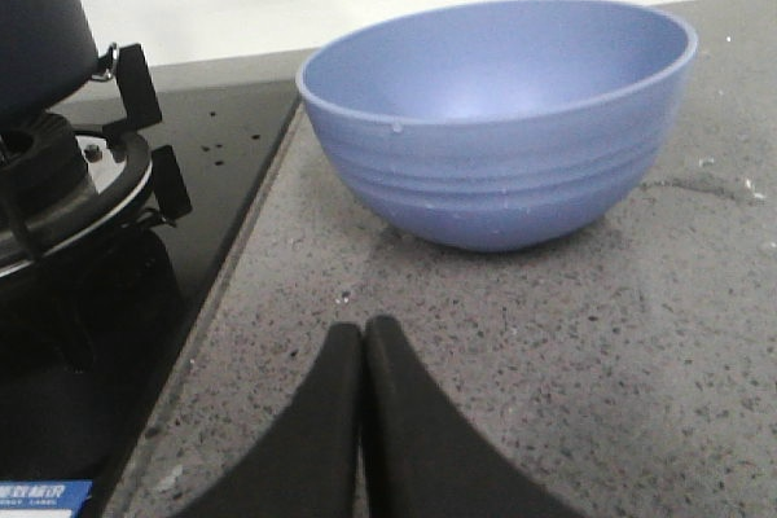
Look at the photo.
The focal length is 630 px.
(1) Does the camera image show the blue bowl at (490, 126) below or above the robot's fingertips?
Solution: above
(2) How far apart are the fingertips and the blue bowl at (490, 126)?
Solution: approximately 9.3 cm
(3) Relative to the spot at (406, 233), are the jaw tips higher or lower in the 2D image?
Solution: lower
